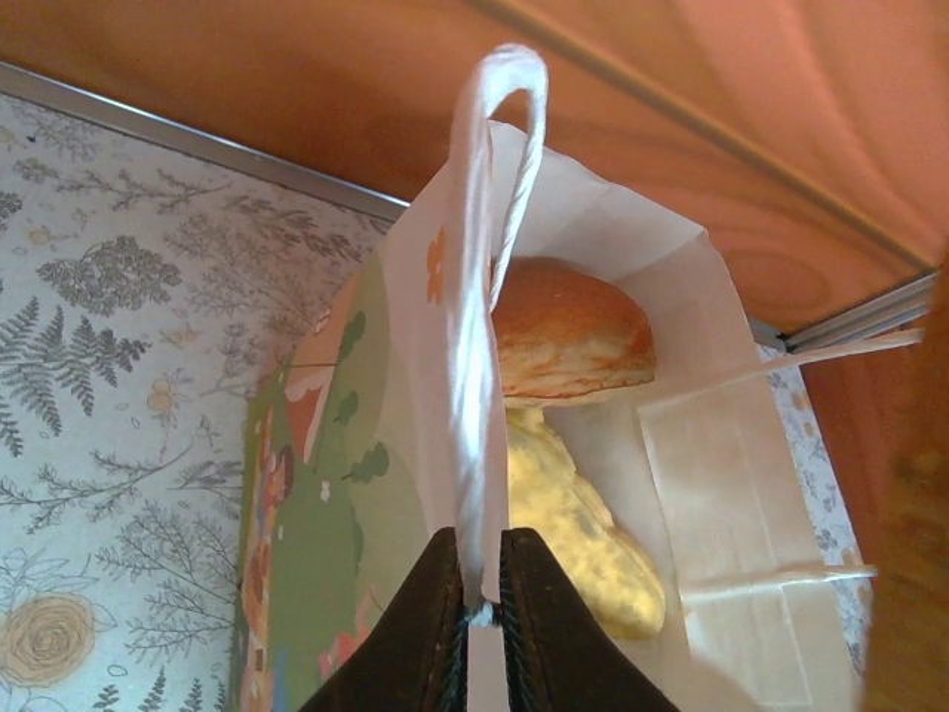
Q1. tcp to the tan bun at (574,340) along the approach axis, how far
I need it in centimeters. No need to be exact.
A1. The tan bun at (574,340): 10cm.

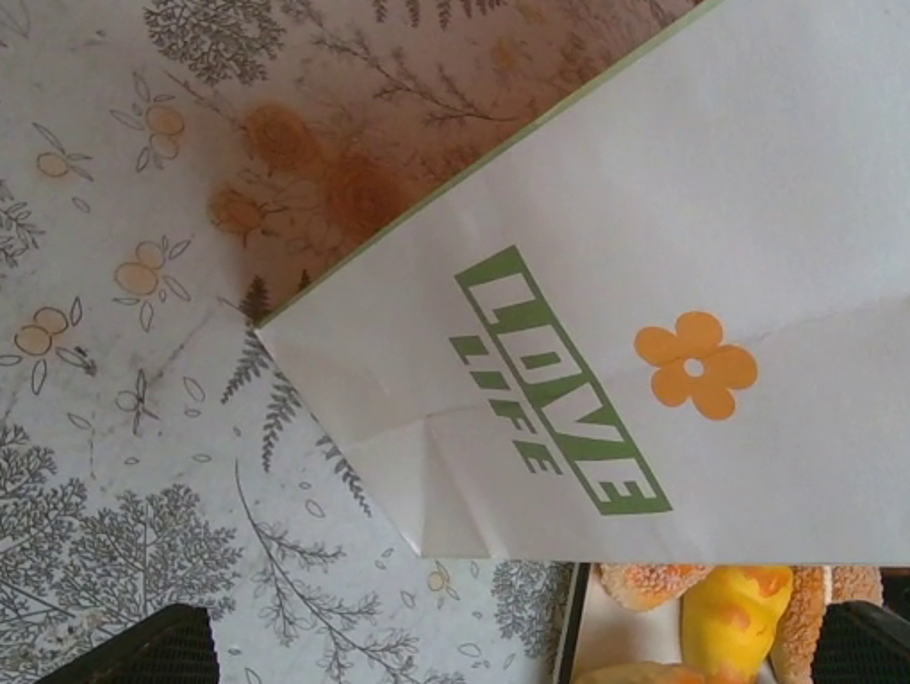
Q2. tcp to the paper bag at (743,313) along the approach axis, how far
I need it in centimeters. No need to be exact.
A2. The paper bag at (743,313): 5cm.

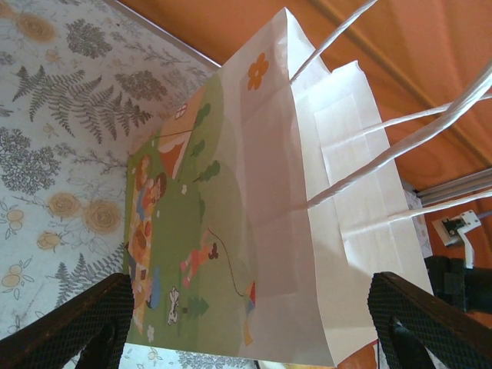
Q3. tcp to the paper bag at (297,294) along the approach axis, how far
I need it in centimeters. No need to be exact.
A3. The paper bag at (297,294): 3cm.

